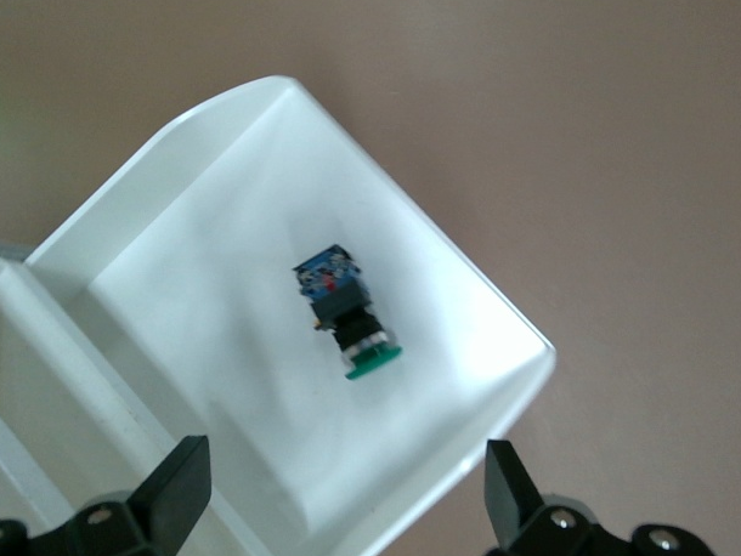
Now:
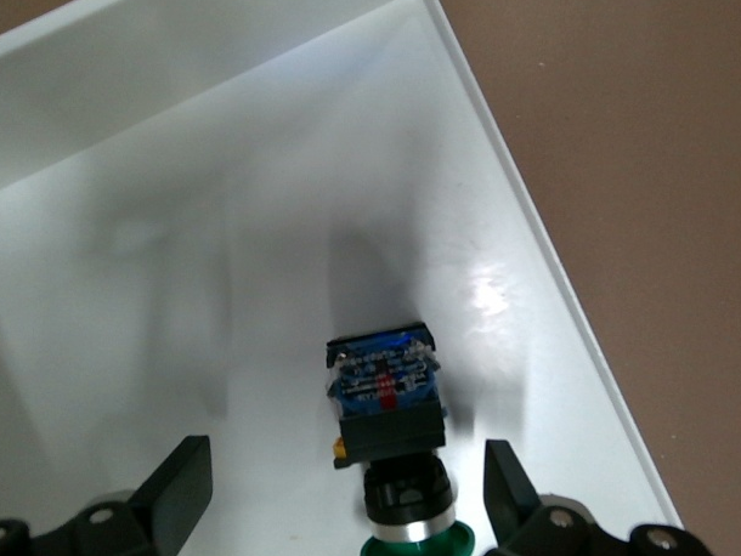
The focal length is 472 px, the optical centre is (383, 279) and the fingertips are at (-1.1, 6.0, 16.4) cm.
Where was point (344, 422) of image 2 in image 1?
[313, 304]
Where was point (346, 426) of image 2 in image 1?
[314, 306]
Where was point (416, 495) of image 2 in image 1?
[358, 328]
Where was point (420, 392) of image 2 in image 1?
[346, 276]
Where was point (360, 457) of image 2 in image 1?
[326, 319]
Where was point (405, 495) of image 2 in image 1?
[353, 329]
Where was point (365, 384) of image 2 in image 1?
[316, 282]
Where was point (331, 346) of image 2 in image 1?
[295, 270]
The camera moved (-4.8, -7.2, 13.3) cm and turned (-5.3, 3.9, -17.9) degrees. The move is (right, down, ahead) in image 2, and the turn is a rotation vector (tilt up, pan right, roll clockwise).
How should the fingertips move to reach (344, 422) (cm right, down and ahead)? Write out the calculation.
Match in image 1: (313, 304)
Lens distortion: small
With the camera's turn undone = (313, 304) rotated by (5.3, -3.9, 17.9) degrees = (283, 233)
Disparity in y = 233 - 422 = -189 px
Pixels from centre = 233 - 279 = -46 px
Depth = (focal length * move down - pixels from centre * move ahead) / disparity = (472 * (-7.2) - (-46) * 13.3) / (-189) = (-3398.4 - (-611.8)) / (-189) = -2786.6 / (-189) = 14.7 cm
Right of the camera = (x - centre x) * depth / focal length = (344 - 383) * 14.7 / 472 = -1.2 cm
Down from the camera = (y - centre y) * depth / focal length = (422 - 279) * 14.7 / 472 = 4.5 cm
Offset = (right, down, depth) - fingertips = (-1.2, 4.5, 14.7) - (-1.1, 6.0, 16.4) = (-0.1, -1.5, -1.7) cm
Would closing now pinch that exact spot? maybe
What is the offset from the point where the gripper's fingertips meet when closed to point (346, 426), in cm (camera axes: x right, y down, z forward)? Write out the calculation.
Match in image 1: (314, 306)
Lens distortion: small
With the camera's turn undone = (314, 306) rotated by (5.3, -3.9, 17.9) degrees = (283, 235)
Disparity in y = 235 - 426 = -191 px
Pixels from centre = 235 - 279 = -44 px
Depth = (focal length * move down - pixels from centre * move ahead) / disparity = (472 * (-7.2) - (-44) * 13.3) / (-191) = (-3398.4 - (-585.2)) / (-191) = -2813.2 / (-191) = 14.7 cm
Right of the camera = (x - centre x) * depth / focal length = (346 - 383) * 14.7 / 472 = -1.2 cm
Down from the camera = (y - centre y) * depth / focal length = (426 - 279) * 14.7 / 472 = 4.6 cm
Offset = (right, down, depth) - fingertips = (-1.2, 4.6, 14.7) - (-1.1, 6.0, 16.4) = (-0.1, -1.4, -1.7) cm
Would closing now pinch that exact spot? maybe
